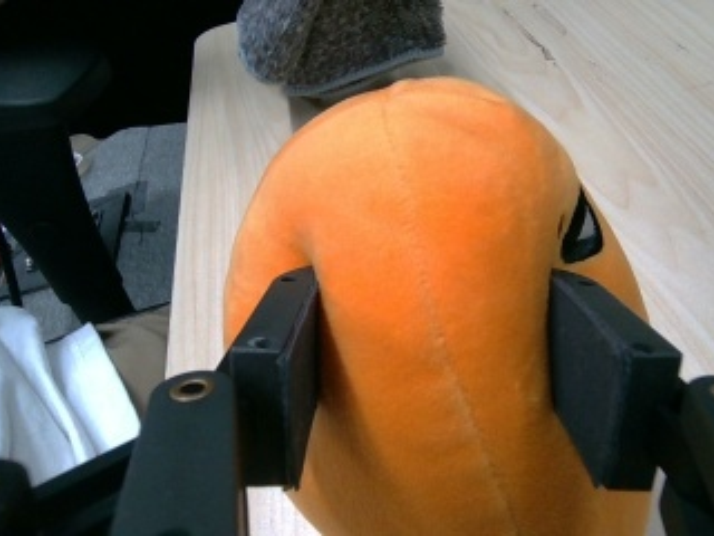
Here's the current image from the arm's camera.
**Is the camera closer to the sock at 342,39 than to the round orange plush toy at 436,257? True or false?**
false

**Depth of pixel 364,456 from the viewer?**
8.4 cm

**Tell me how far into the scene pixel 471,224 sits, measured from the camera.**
7.8 cm

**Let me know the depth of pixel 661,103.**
28.2 cm

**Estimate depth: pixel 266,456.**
7.2 cm

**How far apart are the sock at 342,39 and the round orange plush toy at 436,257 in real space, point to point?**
25.7 cm

